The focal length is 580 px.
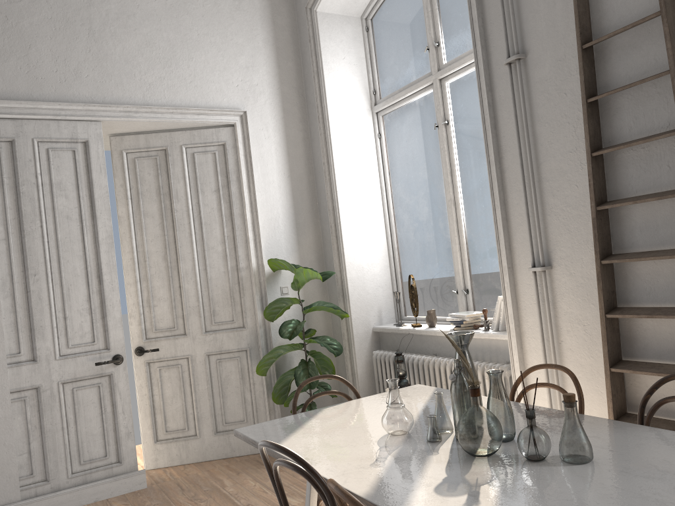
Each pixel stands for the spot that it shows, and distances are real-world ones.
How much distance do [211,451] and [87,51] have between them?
3351 millimetres

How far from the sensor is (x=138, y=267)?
4.91 metres

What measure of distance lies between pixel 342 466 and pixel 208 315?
311 centimetres

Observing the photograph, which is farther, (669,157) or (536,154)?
(536,154)

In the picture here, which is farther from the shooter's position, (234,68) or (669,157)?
(234,68)

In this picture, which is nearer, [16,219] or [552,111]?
[552,111]

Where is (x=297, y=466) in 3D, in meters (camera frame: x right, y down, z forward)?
(-0.13, 0.70, 1.96)

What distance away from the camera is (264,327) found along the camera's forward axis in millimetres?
5000

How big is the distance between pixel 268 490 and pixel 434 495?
264 centimetres

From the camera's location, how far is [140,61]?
4.65m

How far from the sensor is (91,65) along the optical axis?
14.7 feet

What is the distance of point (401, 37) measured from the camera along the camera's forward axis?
16.1 ft

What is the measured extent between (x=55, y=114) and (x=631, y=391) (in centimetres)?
417

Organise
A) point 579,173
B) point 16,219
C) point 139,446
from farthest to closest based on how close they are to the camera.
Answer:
1. point 139,446
2. point 16,219
3. point 579,173

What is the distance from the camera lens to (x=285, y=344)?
509cm

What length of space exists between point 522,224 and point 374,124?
233cm

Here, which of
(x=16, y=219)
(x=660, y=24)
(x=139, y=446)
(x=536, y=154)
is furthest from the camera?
(x=139, y=446)

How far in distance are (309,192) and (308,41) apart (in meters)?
1.32

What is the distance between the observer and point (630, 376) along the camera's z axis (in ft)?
9.21

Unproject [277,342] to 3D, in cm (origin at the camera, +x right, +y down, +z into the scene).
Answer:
(-52, 73, 506)

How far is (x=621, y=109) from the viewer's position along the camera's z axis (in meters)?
2.73

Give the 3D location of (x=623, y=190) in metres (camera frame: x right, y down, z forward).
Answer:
(1.35, -0.32, 2.75)

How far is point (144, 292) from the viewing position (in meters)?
4.91
